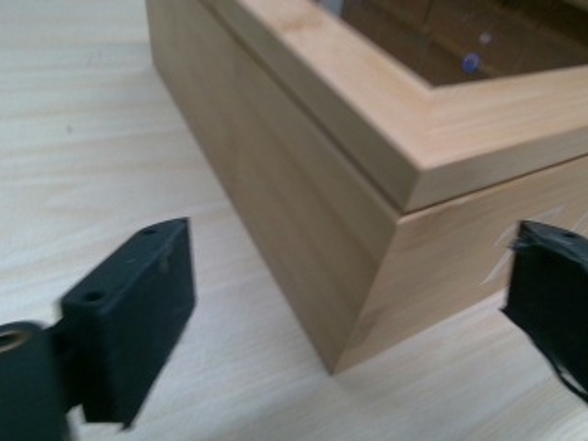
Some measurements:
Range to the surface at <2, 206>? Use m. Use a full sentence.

In camera coordinates, the surface at <2, 206> has a depth of 0.168 m.

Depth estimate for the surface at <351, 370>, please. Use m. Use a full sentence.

The camera is separated from the surface at <351, 370> by 0.136 m.

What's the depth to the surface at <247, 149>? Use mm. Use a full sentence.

Measured from the camera, the surface at <247, 149> is 150 mm away.

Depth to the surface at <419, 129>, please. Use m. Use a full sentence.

In camera coordinates, the surface at <419, 129> has a depth of 0.082 m.

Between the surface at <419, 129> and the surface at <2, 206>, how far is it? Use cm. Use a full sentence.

From the surface at <2, 206> to the surface at <419, 129> it is 17.0 cm.

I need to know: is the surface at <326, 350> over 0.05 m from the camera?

Yep

